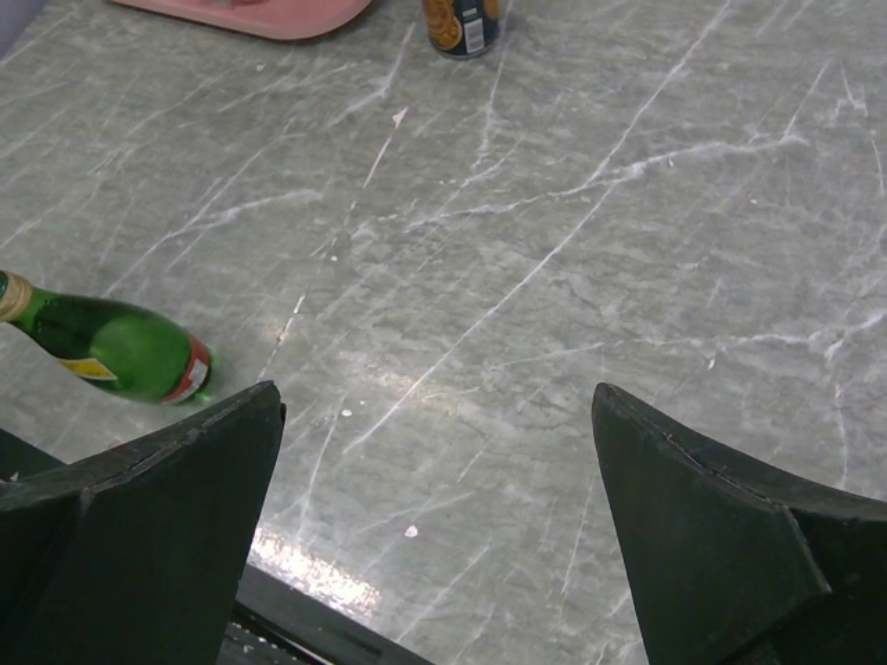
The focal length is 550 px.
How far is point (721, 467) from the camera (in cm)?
8.8
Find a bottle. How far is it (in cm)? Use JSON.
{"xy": [118, 358], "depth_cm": 37.0}
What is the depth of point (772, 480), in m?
0.08
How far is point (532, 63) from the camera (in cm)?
54.2
